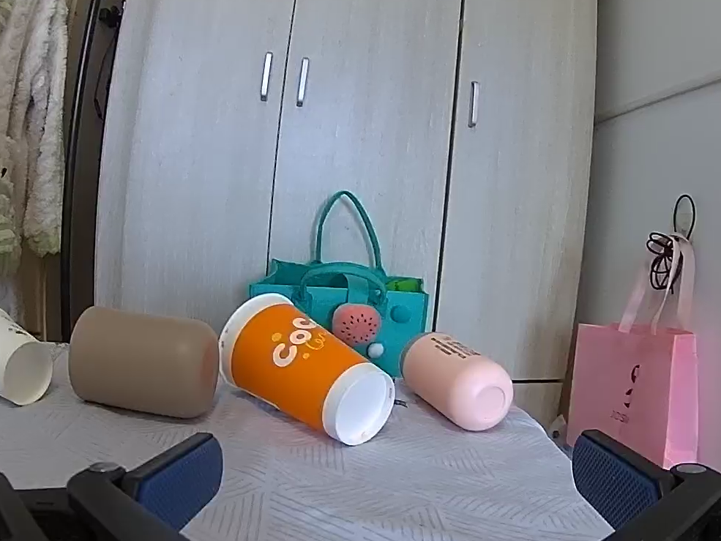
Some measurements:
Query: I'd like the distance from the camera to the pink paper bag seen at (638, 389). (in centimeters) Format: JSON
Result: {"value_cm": 88.5}
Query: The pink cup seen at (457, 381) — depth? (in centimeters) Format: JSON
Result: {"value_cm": 43.1}
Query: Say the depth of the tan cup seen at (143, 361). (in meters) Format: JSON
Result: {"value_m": 0.367}
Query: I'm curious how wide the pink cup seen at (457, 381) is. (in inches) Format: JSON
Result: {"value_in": 2.3}
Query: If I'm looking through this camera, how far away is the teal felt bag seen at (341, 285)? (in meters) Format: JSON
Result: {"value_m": 0.940}
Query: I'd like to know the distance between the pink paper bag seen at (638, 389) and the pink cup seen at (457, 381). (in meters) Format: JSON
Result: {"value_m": 0.597}
